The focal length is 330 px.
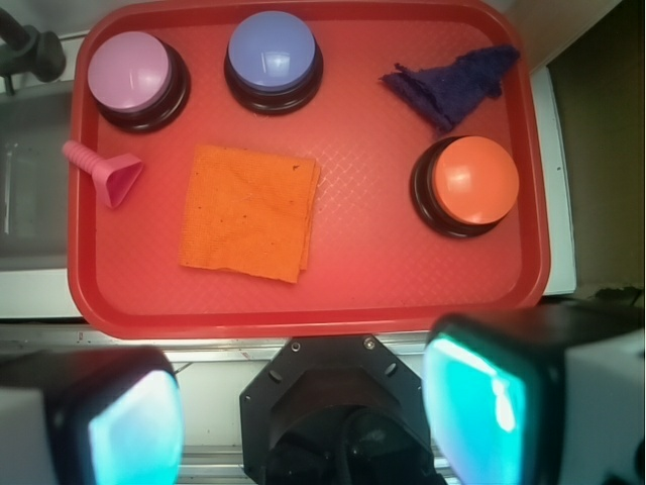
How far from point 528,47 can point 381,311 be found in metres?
0.271

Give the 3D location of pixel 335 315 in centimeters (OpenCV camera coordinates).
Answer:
(2.3, 5.5, 27.0)

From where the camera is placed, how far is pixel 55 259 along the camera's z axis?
28.2cm

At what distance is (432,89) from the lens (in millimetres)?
274

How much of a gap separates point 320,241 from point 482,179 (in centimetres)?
13.6

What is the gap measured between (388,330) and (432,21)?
28.5 centimetres

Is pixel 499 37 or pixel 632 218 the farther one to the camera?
pixel 499 37

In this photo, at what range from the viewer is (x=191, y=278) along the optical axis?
0.277 metres

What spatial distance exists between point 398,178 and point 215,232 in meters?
0.160

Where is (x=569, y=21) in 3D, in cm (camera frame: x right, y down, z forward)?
(20.3, -17.4, 22.6)

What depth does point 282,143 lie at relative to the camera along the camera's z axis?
28.5 centimetres

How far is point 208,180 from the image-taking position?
0.268 meters

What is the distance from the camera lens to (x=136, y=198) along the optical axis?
28.1cm

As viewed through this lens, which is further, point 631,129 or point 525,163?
point 525,163

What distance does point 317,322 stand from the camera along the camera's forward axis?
0.263 m

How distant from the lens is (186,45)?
29.3cm

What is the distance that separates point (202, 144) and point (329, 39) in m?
0.151

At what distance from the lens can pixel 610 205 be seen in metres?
0.251

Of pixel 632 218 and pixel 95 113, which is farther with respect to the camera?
pixel 95 113

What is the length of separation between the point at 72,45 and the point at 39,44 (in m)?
0.039

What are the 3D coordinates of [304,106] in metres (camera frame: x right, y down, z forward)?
(-0.002, -0.123, 0.288)
